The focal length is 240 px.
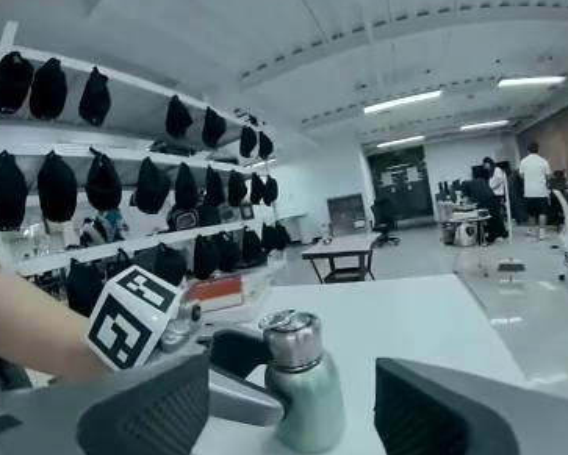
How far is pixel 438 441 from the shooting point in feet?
0.146

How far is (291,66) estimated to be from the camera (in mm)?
2461

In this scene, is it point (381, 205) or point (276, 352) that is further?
point (381, 205)

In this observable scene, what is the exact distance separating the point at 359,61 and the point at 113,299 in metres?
3.584

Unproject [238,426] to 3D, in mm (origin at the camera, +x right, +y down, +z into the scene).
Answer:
(-57, 241, 232)

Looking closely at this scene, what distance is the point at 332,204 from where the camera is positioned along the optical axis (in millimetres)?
4968

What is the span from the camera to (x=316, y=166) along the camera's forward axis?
504.2 centimetres

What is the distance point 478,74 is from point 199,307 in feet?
16.158

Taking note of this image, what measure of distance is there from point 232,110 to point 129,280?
11.218ft

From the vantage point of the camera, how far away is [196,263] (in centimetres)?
121.0

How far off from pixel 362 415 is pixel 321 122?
4733 millimetres

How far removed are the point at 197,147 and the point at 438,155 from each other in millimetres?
5043

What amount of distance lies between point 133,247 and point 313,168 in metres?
4.536

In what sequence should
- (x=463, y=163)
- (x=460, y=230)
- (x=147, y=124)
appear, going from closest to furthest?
(x=147, y=124)
(x=460, y=230)
(x=463, y=163)

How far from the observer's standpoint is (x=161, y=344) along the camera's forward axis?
17.5cm

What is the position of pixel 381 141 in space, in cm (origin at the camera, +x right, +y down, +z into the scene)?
(212.3, -191.6, 485.9)

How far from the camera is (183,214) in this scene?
1.560 metres

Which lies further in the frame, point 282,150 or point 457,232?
point 282,150

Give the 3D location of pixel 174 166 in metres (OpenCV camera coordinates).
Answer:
(-0.613, -0.346, 1.248)

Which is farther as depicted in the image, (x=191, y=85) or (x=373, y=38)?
(x=191, y=85)

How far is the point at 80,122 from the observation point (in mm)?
1184

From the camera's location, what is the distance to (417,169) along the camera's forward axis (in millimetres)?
4758

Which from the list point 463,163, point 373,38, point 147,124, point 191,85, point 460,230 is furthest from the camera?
point 463,163
